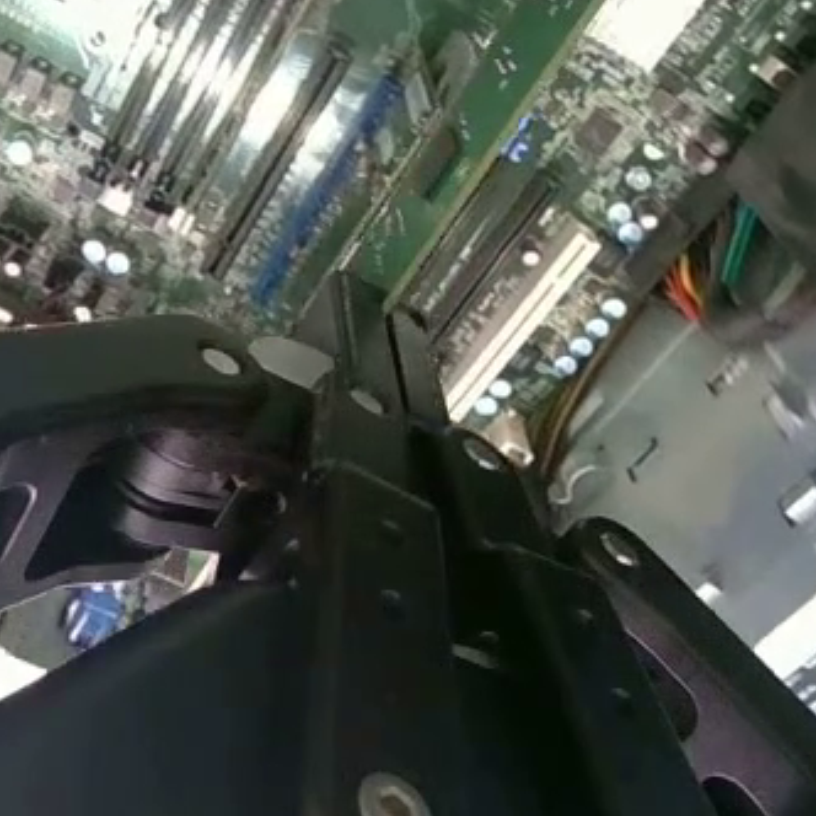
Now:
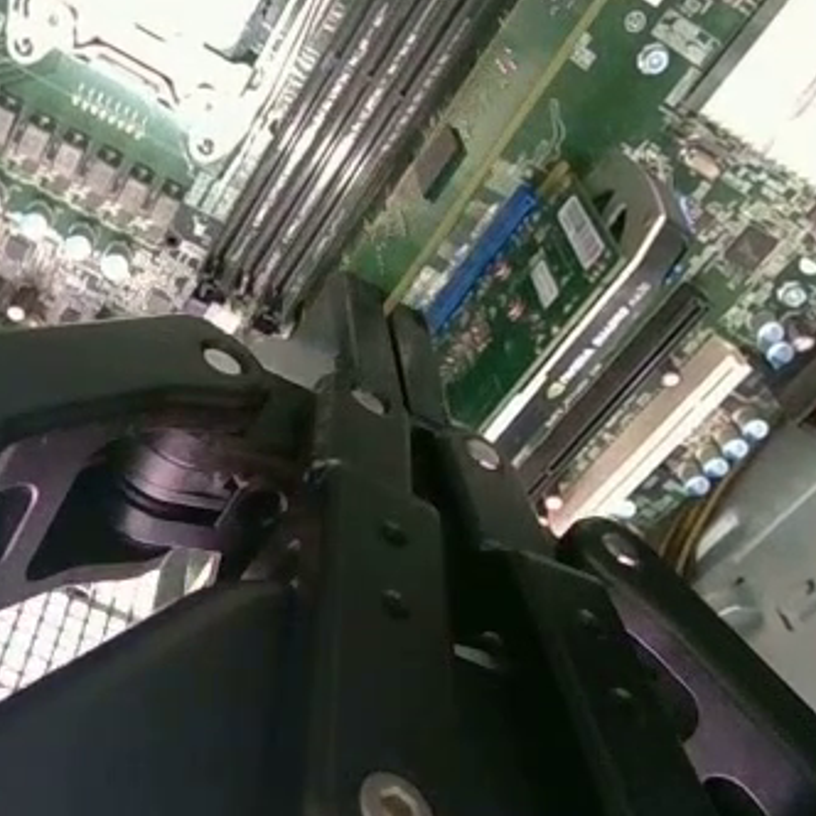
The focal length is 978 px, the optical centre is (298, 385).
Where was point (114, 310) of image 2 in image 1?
[24, 199]
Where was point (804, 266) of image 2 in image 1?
[648, 152]
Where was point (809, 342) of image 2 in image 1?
[654, 221]
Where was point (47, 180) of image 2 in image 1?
out of view
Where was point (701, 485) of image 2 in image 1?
[569, 365]
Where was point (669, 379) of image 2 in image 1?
[530, 258]
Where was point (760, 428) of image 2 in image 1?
[618, 308]
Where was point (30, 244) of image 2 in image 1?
out of view
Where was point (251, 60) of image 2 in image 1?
out of view
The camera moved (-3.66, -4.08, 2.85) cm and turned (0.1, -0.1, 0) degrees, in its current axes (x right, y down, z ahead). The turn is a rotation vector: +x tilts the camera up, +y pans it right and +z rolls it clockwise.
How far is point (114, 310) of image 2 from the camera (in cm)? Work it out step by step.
In image 1: (24, 199)
Lens distortion: small
With the camera's turn undone = (24, 199) rotated by (-0.1, 0.1, 0) degrees = (26, 201)
Disparity in y = 201 - 310 = -109 px
Pixels from centre = 201 - 385 = -184 px
Depth = (focal length * move down - pixels from centre * move ahead) / disparity = (978 * (-4.08) - (-184) * 2.85) / (-109) = (-3990.24 - (-524.4)) / (-109) = -3465.84 / (-109) = 31.8 cm
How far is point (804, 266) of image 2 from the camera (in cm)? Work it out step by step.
In image 1: (648, 152)
Lens distortion: small
With the camera's turn undone = (648, 152) rotated by (-0.1, 0.1, 0) degrees = (650, 154)
Disparity in x = 650 - 804 = -154 px
Pixels from centre = 650 - 298 = 352 px
Depth = (focal length * move right - pixels from centre * move ahead) / disparity = (978 * (-3.66) - 352 * 2.85) / (-154) = (-3579.48 - 1003.2) / (-154) = -4582.68 / (-154) = 29.8 cm
